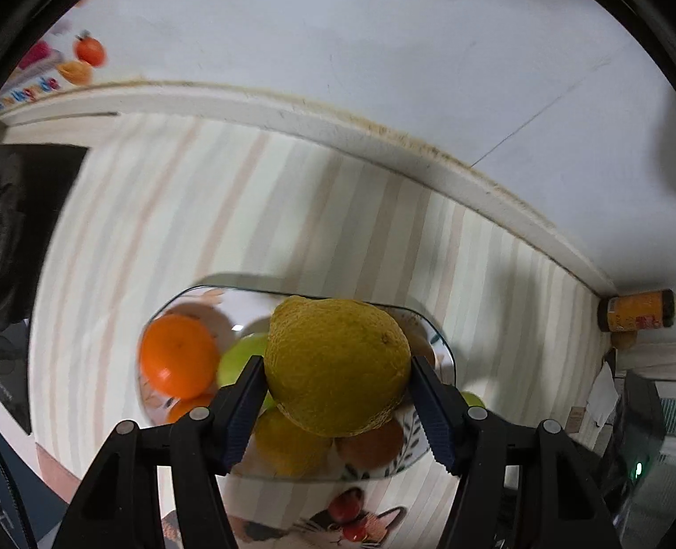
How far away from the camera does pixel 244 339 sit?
17.2 centimetres

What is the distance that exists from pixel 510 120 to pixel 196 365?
29.4cm

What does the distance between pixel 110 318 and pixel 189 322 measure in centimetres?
11.6

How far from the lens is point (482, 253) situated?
275mm

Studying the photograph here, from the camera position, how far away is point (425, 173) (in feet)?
0.838

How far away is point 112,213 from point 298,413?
10.70 inches

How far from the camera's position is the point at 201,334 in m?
0.169

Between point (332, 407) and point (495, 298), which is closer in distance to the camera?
point (332, 407)

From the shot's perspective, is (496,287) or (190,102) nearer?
(190,102)

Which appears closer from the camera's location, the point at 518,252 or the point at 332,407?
the point at 332,407

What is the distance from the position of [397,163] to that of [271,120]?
5.21 inches

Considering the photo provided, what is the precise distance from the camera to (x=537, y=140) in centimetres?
16.2

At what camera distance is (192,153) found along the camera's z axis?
23.1 cm

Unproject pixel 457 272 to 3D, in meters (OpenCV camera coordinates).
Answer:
(0.124, -0.003, 0.265)

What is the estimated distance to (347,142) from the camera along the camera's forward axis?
0.799 feet

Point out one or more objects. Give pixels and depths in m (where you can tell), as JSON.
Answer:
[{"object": "yellow-labelled bottle", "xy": [640, 311]}, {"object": "orange", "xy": [178, 355], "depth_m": 0.149}, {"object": "pale striped tablecloth", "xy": [290, 200], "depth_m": 0.242}, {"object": "lemon", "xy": [337, 364], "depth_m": 0.090}, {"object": "plate", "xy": [445, 355], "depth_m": 0.220}]

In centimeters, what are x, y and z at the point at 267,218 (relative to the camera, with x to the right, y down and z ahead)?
(-6.3, -5.1, 23.6)

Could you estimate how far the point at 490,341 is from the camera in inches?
10.29
